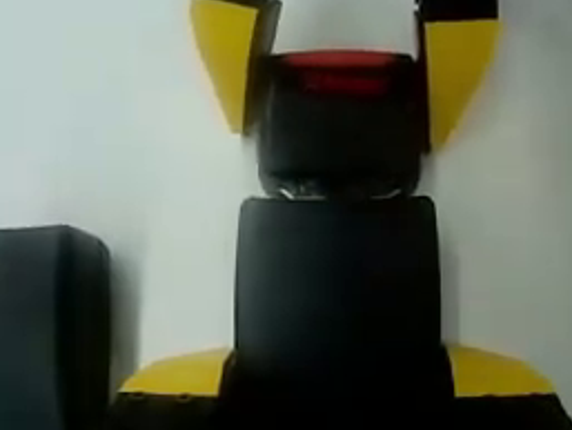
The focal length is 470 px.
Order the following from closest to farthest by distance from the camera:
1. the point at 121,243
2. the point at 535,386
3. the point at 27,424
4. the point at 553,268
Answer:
the point at 535,386 → the point at 27,424 → the point at 553,268 → the point at 121,243

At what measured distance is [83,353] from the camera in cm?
12.5

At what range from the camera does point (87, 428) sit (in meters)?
0.12

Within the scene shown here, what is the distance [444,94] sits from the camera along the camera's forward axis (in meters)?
0.13

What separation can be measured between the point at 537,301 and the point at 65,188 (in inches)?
6.61

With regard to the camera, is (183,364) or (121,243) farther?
(121,243)

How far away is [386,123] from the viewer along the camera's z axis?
129mm

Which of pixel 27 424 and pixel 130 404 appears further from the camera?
pixel 27 424

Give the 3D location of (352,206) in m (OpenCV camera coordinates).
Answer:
(0.016, -0.002, 0.110)

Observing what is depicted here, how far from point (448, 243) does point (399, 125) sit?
0.137 feet

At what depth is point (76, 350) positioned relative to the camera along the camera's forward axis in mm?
122

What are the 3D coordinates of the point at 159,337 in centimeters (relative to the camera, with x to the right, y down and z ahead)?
(-4.0, 4.0, 14.3)

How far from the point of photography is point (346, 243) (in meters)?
0.11

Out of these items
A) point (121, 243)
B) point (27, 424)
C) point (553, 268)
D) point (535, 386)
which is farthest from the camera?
point (121, 243)

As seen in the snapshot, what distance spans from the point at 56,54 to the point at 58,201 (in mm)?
75

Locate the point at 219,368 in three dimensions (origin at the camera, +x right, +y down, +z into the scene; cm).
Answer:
(-1.5, 3.5, 10.1)

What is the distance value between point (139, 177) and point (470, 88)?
11.5cm

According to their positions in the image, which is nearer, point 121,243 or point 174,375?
point 174,375

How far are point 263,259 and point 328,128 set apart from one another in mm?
44

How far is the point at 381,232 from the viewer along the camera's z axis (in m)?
0.11

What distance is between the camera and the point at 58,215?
0.16 m

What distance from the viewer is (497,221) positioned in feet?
0.47

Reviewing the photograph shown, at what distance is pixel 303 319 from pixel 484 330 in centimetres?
6.3
